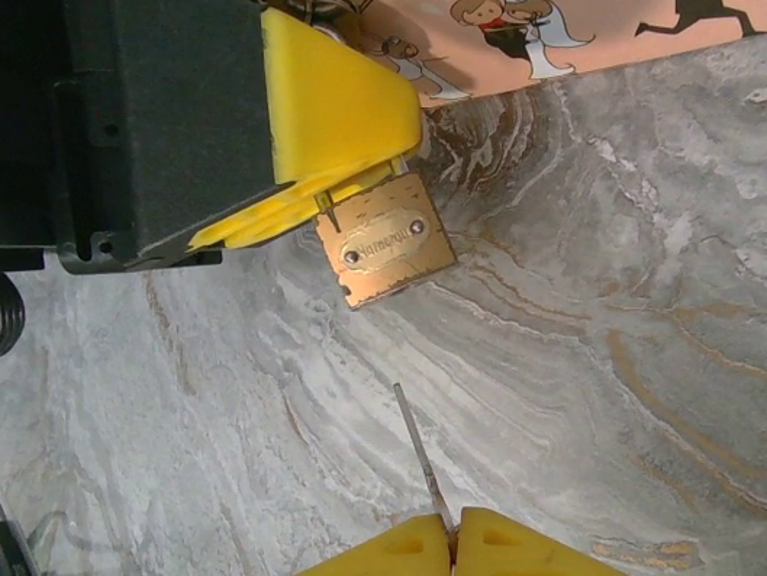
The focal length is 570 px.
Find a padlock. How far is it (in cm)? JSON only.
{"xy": [389, 245], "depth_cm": 14.2}
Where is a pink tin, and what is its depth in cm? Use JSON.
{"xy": [632, 13], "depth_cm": 12.6}
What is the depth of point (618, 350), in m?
0.135
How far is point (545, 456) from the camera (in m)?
0.142
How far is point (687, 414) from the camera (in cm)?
12.2
